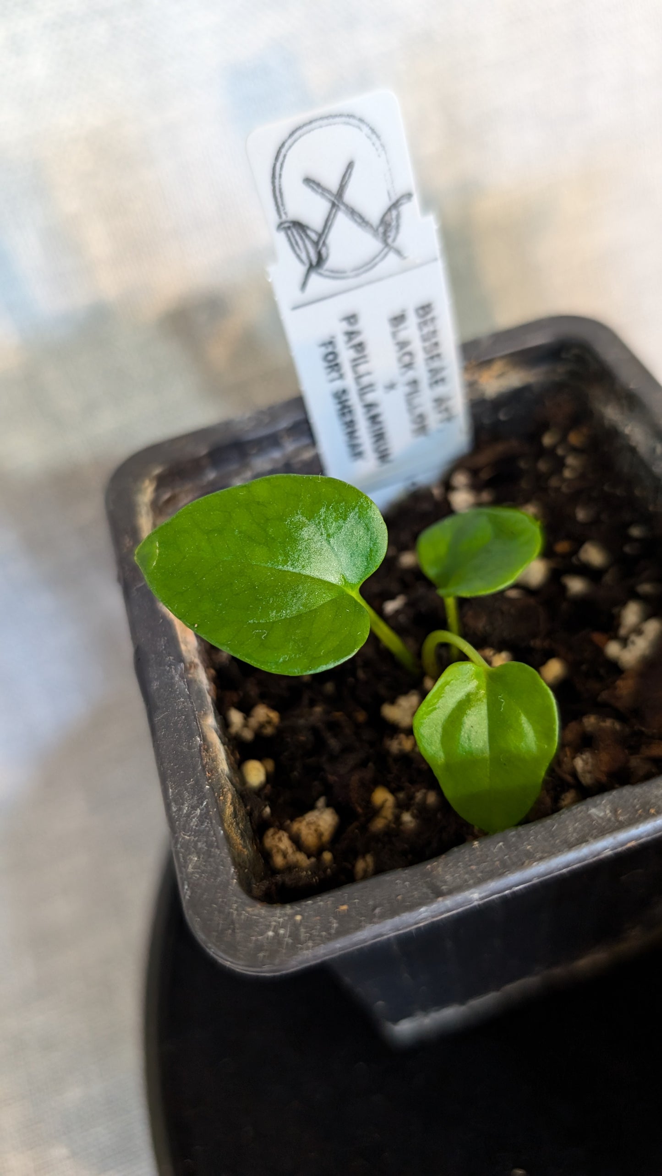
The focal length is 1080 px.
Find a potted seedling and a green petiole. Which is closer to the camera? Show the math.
Potted seedling: at (320, 615), depth ≈ 11.5 cm
Green petiole: at (391, 640), depth ≈ 13.7 cm
Depths: 11.5 < 13.7
Closer to the camera: potted seedling
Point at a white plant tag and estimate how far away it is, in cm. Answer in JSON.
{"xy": [364, 295], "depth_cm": 13.6}
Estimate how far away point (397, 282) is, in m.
0.14
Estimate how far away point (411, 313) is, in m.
0.14
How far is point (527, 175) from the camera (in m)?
0.16
